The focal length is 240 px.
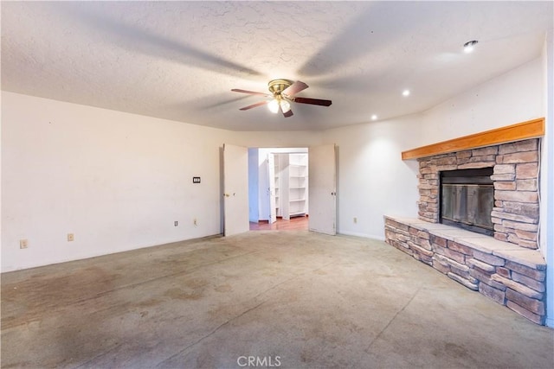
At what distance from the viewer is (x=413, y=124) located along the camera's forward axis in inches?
166

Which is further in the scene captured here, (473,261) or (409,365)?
(473,261)

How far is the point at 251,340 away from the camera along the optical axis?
5.81 feet

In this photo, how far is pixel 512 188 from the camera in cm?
241

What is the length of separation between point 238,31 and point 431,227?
3323mm

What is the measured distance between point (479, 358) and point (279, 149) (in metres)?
5.79

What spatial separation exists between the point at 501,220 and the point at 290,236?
3.32m

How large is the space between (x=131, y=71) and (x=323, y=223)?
4232 mm

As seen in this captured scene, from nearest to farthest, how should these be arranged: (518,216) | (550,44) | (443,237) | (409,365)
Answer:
(409,365), (550,44), (518,216), (443,237)

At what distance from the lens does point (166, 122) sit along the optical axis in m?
4.54

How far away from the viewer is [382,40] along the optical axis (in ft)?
6.57

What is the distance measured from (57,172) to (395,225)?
5216 mm

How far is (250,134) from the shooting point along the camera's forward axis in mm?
5590

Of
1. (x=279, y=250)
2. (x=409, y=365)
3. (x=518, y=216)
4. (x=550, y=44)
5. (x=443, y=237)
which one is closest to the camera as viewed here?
(x=409, y=365)

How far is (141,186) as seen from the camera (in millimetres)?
4266

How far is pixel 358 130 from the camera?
4922 mm

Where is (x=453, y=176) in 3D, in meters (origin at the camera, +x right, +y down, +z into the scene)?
(2.47, -0.11, 3.43)

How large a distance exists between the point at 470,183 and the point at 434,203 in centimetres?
63

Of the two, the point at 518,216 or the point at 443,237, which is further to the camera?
the point at 443,237

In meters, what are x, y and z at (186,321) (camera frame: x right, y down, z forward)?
(-0.74, 1.13, 2.01)

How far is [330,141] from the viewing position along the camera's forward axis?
5391 millimetres

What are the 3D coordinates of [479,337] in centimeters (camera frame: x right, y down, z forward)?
(149, 112, 179)
